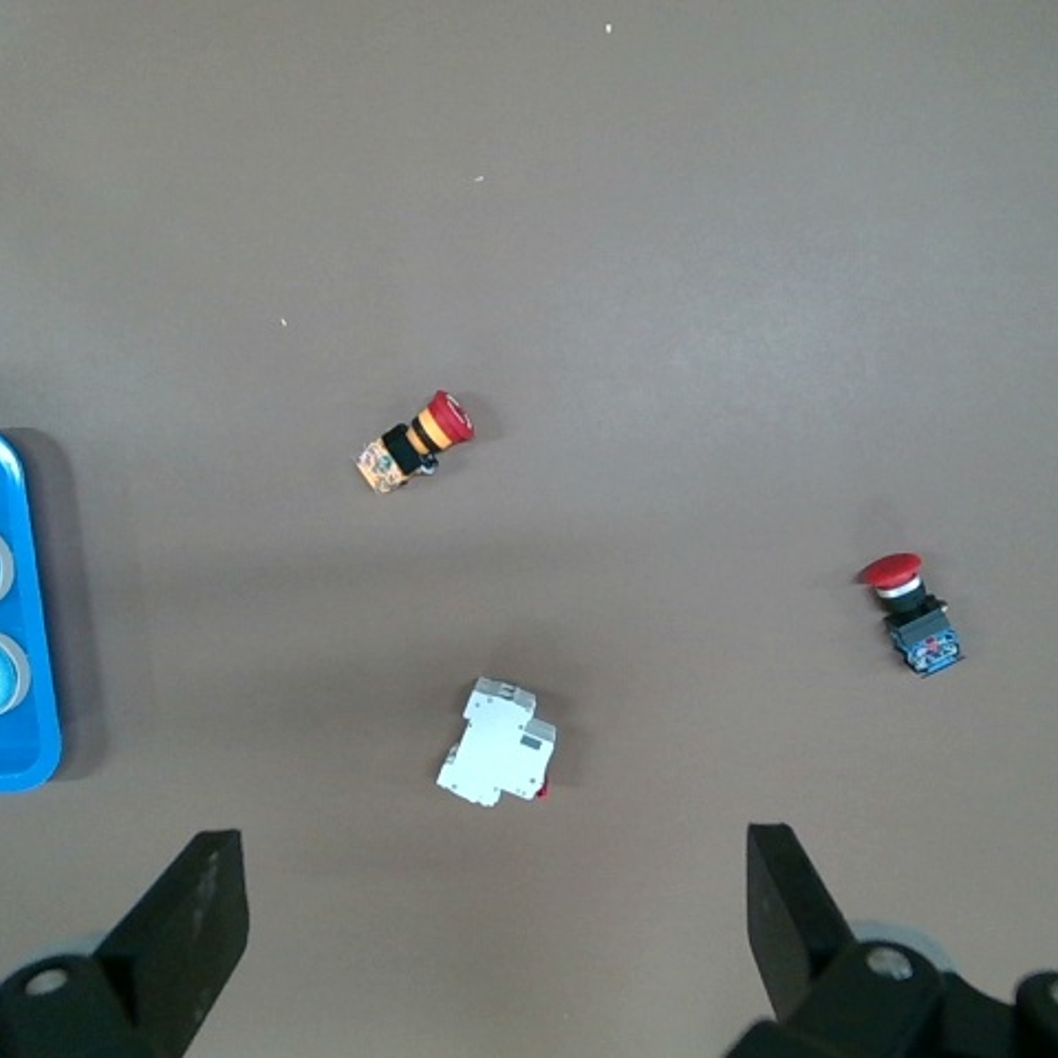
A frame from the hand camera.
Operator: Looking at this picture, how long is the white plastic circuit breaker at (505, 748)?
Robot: ~3.3 inches
